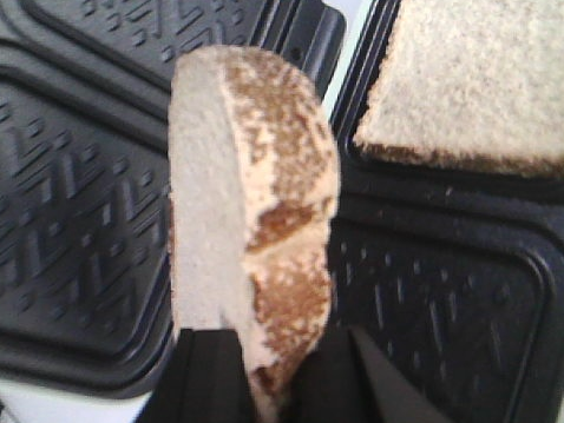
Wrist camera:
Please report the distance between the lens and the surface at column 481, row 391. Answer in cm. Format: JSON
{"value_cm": 19.9}
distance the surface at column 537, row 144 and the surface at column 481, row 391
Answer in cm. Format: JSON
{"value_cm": 8.8}
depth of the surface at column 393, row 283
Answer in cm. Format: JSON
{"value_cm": 23.7}
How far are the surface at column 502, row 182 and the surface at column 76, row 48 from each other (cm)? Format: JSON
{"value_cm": 17.8}
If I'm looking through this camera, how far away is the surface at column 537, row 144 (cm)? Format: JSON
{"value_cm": 20.8}
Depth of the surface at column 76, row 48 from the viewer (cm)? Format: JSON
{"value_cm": 24.1}
